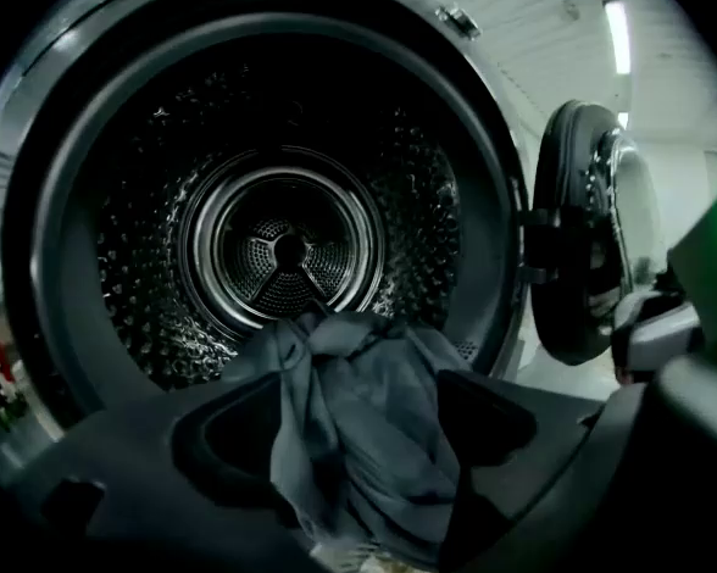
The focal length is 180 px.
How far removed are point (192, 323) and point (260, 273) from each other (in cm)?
22.4

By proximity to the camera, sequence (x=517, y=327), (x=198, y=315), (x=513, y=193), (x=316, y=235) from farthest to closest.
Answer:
(x=316, y=235) → (x=198, y=315) → (x=517, y=327) → (x=513, y=193)

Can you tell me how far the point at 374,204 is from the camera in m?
0.54

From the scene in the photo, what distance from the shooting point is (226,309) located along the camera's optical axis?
17.16 inches

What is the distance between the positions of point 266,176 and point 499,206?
52.9 cm

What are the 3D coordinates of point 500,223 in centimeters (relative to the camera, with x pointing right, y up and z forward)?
(15.7, 7.0, 16.8)

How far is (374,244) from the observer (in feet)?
1.91

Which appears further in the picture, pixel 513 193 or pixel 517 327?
pixel 517 327

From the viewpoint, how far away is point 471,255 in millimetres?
226

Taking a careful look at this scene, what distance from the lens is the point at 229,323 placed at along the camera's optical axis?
44.3cm

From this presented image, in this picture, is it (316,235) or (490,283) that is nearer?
(490,283)

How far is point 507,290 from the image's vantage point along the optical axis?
187mm

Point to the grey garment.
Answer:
(373,366)

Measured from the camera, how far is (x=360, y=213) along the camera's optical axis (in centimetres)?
55.0

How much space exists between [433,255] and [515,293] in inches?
9.09

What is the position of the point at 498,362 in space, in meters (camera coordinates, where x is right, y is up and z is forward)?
(0.187, -0.103, 0.201)

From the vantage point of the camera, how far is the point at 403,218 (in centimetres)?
47.6

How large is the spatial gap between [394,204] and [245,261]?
44.0 centimetres
